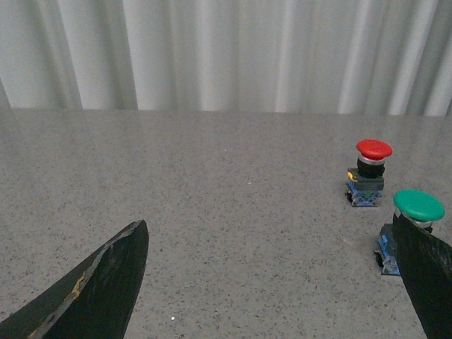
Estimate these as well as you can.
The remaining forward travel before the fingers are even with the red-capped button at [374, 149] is 21.6 cm.
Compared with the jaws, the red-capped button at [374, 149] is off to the right.
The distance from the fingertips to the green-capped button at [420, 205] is 20.4 cm.
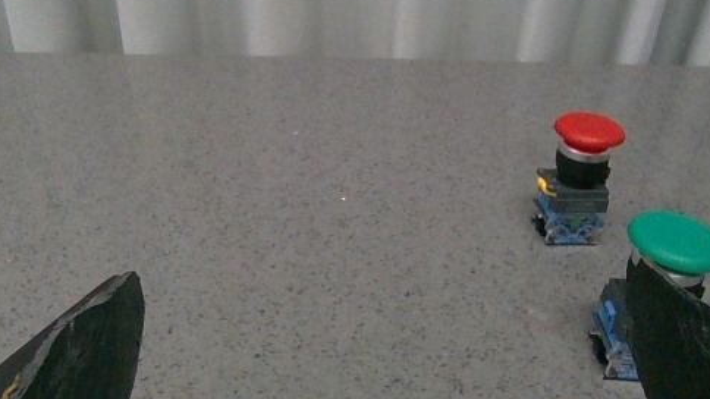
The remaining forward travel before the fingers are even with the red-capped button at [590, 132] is 21.5 cm.
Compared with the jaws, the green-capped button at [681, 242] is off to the right.
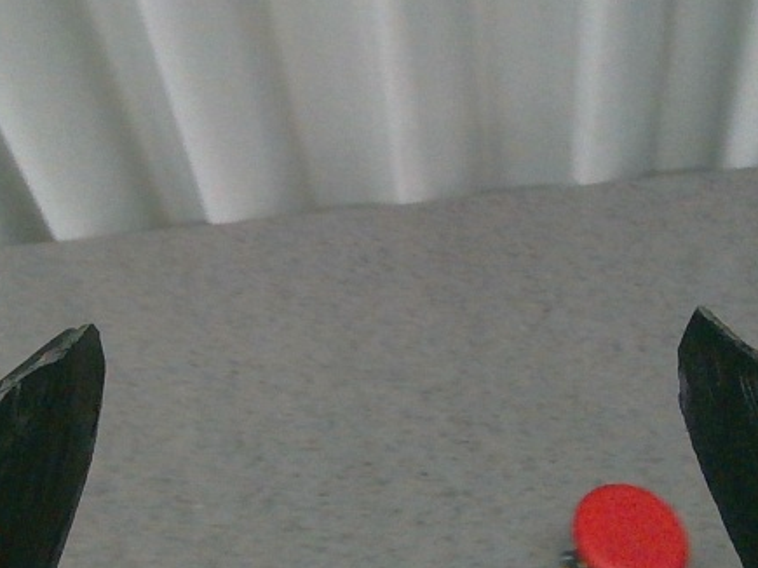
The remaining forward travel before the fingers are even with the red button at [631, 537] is 6.5 cm.
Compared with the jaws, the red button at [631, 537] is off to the right.
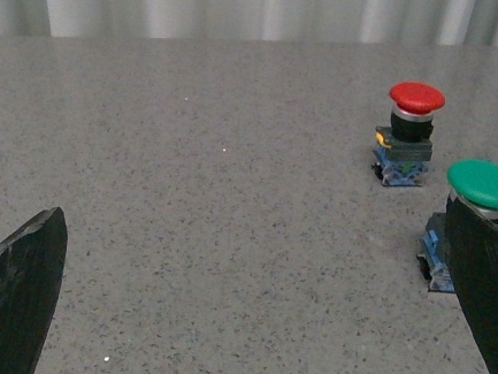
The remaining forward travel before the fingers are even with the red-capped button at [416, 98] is 21.5 cm.
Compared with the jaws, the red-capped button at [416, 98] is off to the right.
